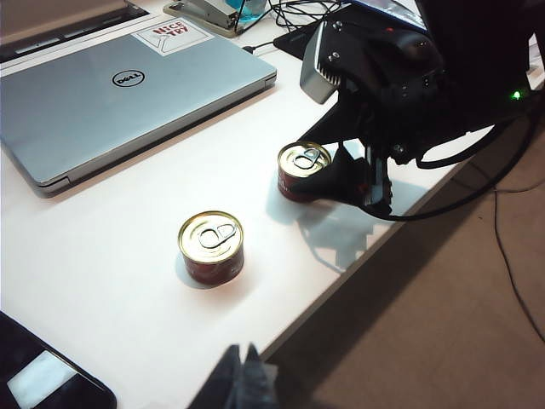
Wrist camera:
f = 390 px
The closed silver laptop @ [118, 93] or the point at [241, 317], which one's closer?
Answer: the point at [241, 317]
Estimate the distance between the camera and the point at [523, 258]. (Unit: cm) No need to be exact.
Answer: 116 cm
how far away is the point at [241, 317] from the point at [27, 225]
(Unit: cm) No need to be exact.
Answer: 23 cm
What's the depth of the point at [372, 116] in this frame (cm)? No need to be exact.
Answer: 32 cm
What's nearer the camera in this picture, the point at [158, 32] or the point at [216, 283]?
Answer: the point at [216, 283]
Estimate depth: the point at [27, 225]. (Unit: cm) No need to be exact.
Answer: 37 cm
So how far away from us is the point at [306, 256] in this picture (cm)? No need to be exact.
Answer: 35 cm
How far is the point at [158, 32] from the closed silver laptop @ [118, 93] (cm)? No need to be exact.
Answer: 16 cm
